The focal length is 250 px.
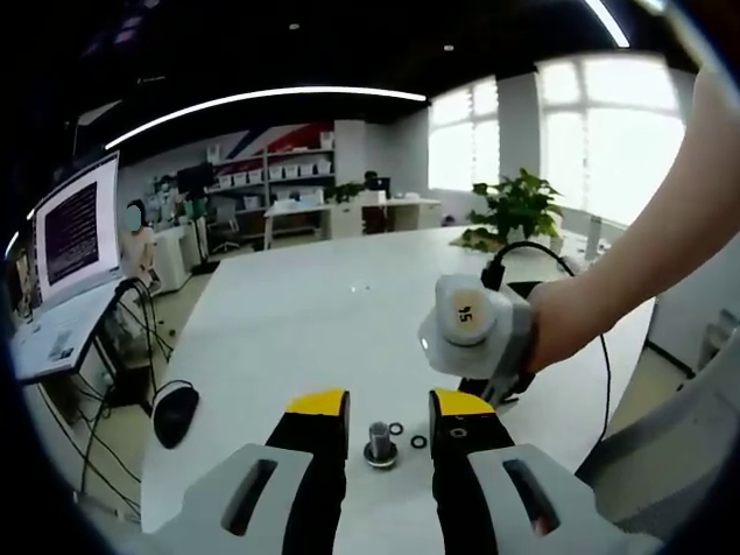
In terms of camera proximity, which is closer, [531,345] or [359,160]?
[531,345]

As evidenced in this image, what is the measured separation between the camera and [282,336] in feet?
1.467

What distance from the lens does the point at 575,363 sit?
0.973 ft

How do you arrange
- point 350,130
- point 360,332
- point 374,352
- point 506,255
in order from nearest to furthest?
1. point 374,352
2. point 360,332
3. point 506,255
4. point 350,130

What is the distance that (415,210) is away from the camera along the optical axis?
325.3 centimetres

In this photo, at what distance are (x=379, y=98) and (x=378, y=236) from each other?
4765 mm

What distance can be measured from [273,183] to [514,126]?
15.167 ft

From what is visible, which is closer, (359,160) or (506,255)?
(506,255)

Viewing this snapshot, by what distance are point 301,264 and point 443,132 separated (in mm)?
4039

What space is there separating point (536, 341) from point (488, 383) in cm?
6.7

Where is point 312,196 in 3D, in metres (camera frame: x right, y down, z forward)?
(-0.809, -1.131, 3.277)

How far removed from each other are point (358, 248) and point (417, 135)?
4.456m

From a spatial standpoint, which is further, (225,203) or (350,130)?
(350,130)

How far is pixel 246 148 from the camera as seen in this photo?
14.602 feet

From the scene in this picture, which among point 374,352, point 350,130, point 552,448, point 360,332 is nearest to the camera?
point 552,448

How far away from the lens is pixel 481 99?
260.2 cm

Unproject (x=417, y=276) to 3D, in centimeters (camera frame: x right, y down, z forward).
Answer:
(13.4, -0.2, 68.7)

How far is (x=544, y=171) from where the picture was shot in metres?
1.966

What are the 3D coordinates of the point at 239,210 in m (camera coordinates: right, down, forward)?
(-2.804, -1.427, 4.623)

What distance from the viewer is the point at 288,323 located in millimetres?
490

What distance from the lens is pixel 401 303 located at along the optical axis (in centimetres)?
54.6

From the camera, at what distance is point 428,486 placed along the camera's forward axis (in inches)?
7.02

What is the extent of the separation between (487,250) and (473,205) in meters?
2.883
